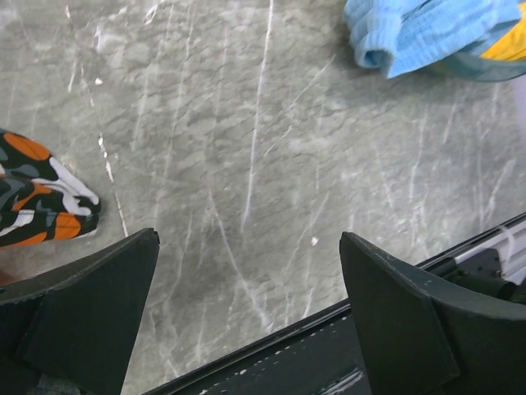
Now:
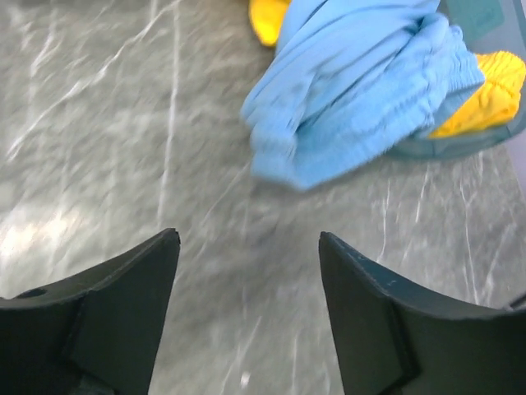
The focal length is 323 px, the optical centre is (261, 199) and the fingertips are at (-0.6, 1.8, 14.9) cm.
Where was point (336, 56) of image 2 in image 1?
out of view
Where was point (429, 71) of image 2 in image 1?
out of view
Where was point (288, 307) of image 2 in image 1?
[349, 190]
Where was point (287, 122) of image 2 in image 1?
[398, 7]
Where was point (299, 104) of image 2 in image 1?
out of view
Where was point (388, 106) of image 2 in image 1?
[462, 15]
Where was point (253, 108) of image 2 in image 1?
[362, 2]
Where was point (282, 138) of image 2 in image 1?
[395, 18]
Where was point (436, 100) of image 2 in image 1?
[492, 20]
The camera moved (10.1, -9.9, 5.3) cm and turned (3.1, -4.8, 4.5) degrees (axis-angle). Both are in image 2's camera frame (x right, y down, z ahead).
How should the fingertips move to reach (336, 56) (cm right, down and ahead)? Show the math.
In image 1: out of view, so can't triangulate
Estimated depth ≈ 19.8 cm
Right of the camera = (x - centre x) × depth / focal length = (336 - 261) × 19.8 / 323 = 4.6 cm
Down from the camera = (y - centre y) × depth / focal length = (56 - 199) × 19.8 / 323 = -8.8 cm
Offset = (right, down, depth) - fingertips = (4.6, -8.8, 19.8) - (-0.6, 1.8, 14.9) = (5.2, -10.6, 4.9) cm
Is that point where the fingertips would close? no
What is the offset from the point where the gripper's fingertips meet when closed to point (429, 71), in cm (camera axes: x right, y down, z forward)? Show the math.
In image 1: out of view, so can't triangulate
Estimated depth ≈ 23.3 cm
Right of the camera ≈ 12.3 cm
Down from the camera ≈ -9.4 cm
Offset = (right, down, depth) - fingertips = (12.3, -9.4, 23.3) - (-0.6, 1.8, 14.9) = (12.9, -11.2, 8.4) cm
Is that point where the fingertips would close? no
